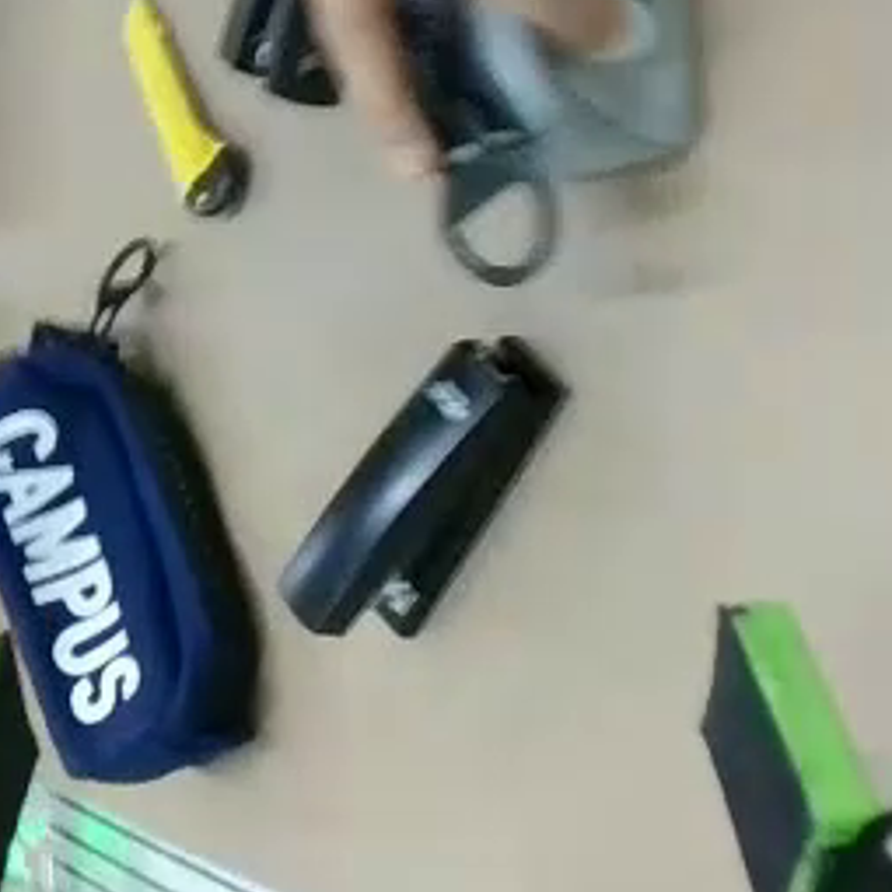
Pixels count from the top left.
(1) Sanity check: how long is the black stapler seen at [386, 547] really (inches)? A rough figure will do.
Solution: 5 in.
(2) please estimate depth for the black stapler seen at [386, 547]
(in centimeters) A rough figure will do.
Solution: 41 cm.
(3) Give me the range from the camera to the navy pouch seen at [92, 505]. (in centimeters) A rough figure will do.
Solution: 57 cm.
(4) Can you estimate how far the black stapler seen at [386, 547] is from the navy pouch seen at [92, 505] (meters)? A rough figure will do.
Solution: 0.20 m.
